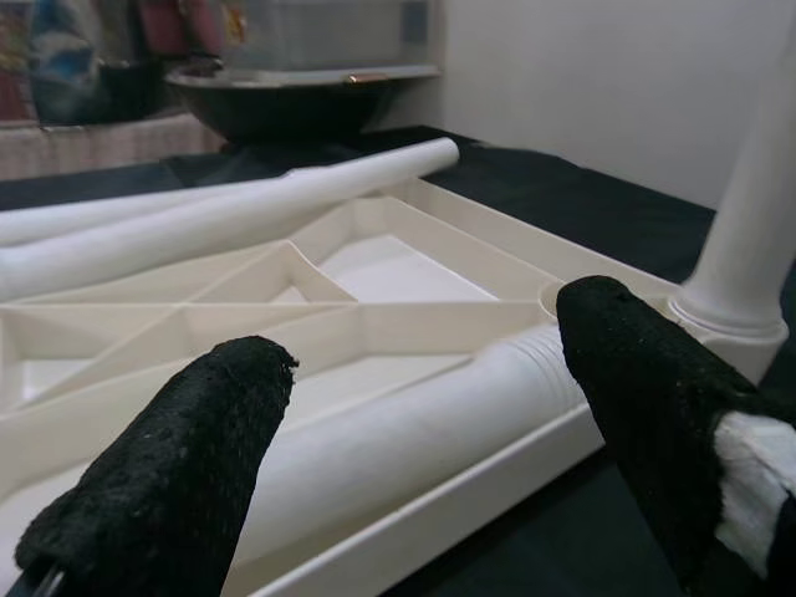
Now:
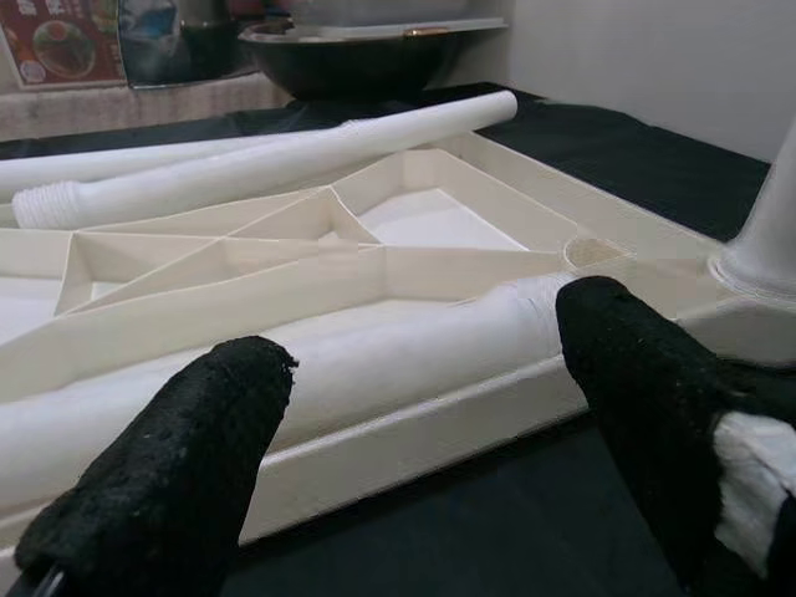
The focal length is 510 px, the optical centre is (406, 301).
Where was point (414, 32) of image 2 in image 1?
[354, 79]
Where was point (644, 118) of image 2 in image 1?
[576, 161]
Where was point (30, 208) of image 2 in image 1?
out of view
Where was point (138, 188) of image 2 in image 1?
[76, 250]
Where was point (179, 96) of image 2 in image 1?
[98, 138]
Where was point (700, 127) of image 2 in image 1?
[628, 170]
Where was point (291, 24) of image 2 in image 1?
[220, 66]
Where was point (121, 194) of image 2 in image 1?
[56, 257]
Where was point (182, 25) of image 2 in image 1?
[100, 64]
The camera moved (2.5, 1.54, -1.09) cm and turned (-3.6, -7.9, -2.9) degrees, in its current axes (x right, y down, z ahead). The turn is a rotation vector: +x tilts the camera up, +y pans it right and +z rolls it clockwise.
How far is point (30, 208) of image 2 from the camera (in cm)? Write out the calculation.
In image 1: out of view, so can't triangulate
Depth by eye ≈ 31.3 cm
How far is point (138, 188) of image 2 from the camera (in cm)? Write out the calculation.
In image 1: (76, 250)
Lens distortion: small
Without the rotation = (76, 250) rotated by (3.6, 7.9, 2.9) degrees = (169, 208)
Parallax in x = 169 - 138 = 31 px
Pixels from centre = 169 - 406 = -237 px
Depth = (focal length · move right - pixels from centre · move ahead) / parallax = (510 · 2.5 - (-237) · (-1.09)) / 31 = (1275 - 258.33) / 31 = 1016.67 / 31 = 32.8 cm
